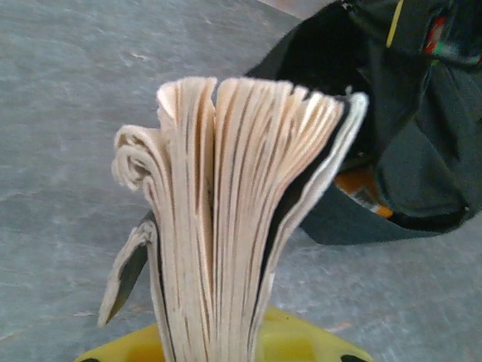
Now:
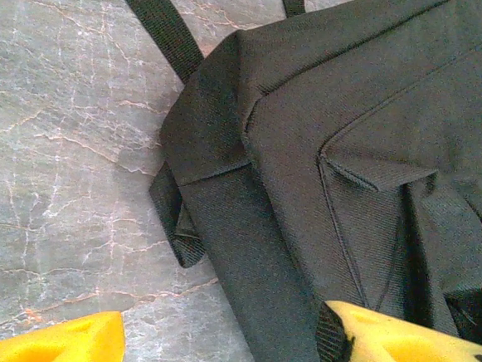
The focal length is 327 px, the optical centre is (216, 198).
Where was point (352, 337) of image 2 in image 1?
on the gripper
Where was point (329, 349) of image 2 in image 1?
on the gripper
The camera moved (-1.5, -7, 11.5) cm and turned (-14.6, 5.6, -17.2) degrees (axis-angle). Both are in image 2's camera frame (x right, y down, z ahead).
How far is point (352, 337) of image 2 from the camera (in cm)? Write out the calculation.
Same point in image 1: it moves with the camera, so can't triangulate
Depth ≈ 7.0 cm
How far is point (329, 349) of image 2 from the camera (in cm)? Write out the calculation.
Same point in image 1: it moves with the camera, so can't triangulate
Depth ≈ 8.4 cm
